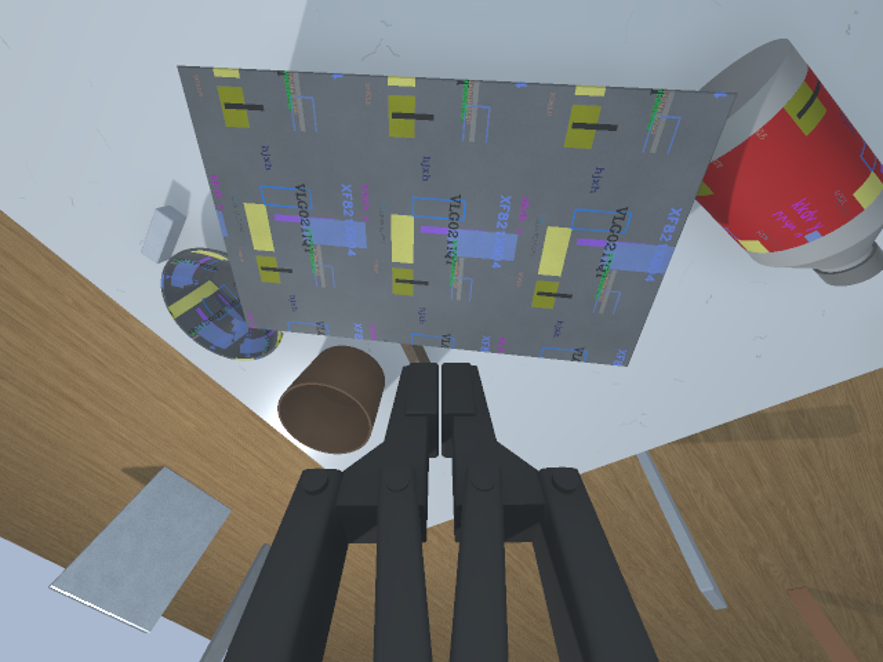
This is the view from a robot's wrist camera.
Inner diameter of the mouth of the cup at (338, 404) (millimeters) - 84 millimetres
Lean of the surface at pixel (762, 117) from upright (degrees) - 87°
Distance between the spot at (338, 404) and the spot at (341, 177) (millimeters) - 270 millimetres
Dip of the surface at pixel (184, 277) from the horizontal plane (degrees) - 53°
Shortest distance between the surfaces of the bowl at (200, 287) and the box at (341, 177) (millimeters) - 15 millimetres
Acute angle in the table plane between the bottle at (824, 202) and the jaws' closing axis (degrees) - 37°
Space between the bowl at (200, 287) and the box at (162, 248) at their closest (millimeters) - 27 millimetres
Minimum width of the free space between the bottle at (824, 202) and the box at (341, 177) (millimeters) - 4 millimetres
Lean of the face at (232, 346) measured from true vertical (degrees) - 34°
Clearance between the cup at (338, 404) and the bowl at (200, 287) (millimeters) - 32 millimetres
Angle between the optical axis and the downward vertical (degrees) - 31°
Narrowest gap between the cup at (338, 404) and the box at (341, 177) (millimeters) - 69 millimetres
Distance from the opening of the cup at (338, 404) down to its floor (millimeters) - 59 millimetres
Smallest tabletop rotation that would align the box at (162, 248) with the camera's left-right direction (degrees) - 50°
